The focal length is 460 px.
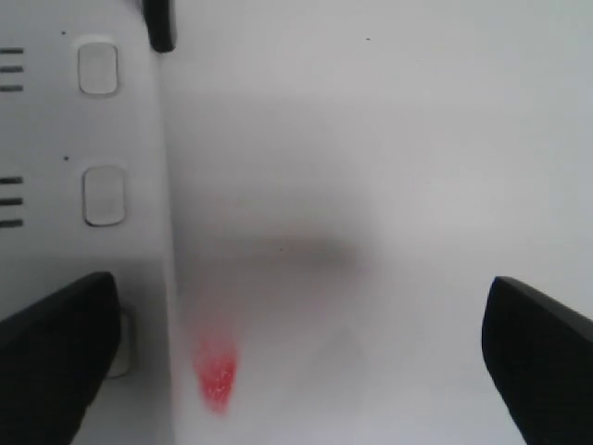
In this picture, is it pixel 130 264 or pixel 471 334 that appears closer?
pixel 130 264

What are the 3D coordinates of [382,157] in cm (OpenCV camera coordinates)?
(3.6, -2.0, 19.2)

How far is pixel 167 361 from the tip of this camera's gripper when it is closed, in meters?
0.045

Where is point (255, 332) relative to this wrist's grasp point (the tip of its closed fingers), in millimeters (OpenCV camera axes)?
(-17, 13, 48)

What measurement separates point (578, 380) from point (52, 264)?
134 millimetres

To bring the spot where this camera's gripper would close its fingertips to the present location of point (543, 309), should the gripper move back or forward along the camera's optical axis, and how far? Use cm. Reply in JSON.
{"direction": "back", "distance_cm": 2.2}

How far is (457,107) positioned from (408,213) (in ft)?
0.181

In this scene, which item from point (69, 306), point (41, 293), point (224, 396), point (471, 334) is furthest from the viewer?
point (471, 334)

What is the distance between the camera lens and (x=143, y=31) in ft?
0.507

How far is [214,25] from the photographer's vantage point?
0.190 metres

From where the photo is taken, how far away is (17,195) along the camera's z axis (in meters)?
0.137

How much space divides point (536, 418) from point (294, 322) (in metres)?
0.090

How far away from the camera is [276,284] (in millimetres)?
173

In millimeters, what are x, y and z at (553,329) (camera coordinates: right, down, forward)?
(52, 25, 92)

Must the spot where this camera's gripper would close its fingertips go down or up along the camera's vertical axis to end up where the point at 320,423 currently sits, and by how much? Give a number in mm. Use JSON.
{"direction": "down", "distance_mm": 45}

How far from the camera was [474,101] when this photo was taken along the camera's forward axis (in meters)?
0.206

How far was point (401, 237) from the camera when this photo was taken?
0.610ft

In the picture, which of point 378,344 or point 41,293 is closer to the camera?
point 41,293

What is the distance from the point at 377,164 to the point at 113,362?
12.1 centimetres

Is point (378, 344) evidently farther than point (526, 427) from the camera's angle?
Yes

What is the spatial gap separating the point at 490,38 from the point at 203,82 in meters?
0.134

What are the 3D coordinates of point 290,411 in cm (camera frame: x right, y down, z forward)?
(-0.2, 7.4, 16.5)

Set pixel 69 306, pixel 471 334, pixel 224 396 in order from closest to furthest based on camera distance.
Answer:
pixel 69 306, pixel 224 396, pixel 471 334

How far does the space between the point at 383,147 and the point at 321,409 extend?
0.345 feet

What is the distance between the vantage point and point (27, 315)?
0.091 meters

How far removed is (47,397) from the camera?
3.59 inches

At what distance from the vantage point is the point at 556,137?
0.209 meters
